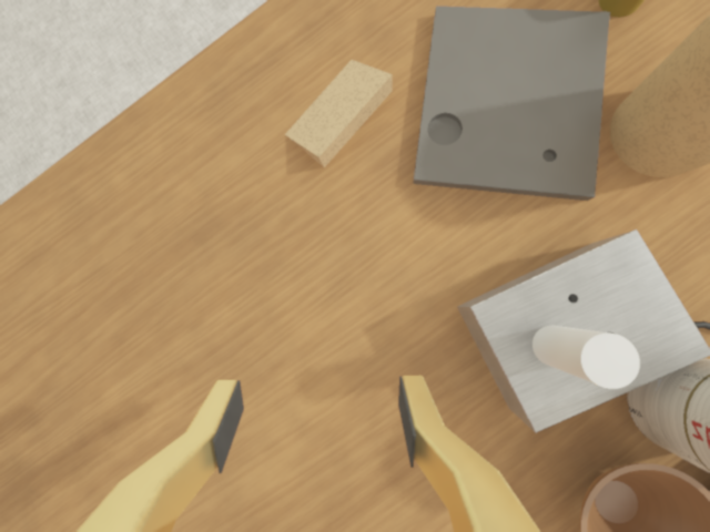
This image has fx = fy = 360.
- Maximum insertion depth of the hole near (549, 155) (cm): 0.5
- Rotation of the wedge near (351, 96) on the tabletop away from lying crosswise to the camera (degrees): 48
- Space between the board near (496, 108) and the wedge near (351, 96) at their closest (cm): 2.7
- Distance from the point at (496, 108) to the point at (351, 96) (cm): 11.4
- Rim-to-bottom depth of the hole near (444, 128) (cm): 0.7
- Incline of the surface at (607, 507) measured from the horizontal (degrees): 0
